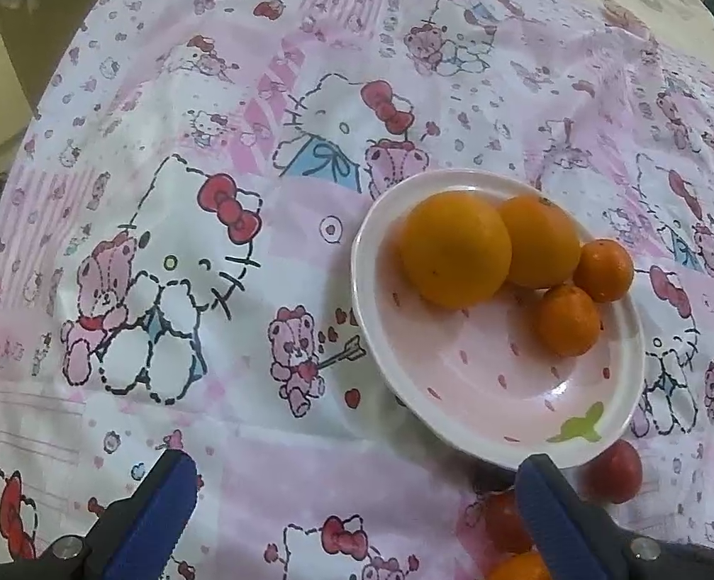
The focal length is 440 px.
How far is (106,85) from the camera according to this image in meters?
0.276

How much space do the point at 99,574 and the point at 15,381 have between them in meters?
0.196

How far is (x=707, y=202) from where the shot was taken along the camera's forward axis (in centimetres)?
35.4

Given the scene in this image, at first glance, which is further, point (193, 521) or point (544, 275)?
point (544, 275)

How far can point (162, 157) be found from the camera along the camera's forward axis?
234mm

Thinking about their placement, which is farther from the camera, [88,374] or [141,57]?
[141,57]

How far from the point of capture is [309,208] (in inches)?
9.80

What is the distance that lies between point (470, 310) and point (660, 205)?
257 mm

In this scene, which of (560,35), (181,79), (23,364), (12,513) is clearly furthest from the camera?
(560,35)

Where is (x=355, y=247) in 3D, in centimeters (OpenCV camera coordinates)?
(-0.1, -2.2, 22.8)

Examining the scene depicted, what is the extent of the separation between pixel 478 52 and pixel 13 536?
51.9 cm

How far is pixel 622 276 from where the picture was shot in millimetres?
241

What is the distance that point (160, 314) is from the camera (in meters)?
0.197

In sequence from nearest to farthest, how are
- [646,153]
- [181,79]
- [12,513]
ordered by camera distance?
[12,513]
[181,79]
[646,153]

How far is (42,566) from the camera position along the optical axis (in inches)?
2.11

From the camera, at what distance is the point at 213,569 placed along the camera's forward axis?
5.96 inches

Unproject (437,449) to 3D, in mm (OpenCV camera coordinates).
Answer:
(41, 79, 207)

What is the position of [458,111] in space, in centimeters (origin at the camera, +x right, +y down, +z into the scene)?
(7.9, -14.3, 32.0)

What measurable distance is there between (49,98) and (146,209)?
0.154m

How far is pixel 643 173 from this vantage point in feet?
1.173

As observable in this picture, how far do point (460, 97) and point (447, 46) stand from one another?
0.324 feet

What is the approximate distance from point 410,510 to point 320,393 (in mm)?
73
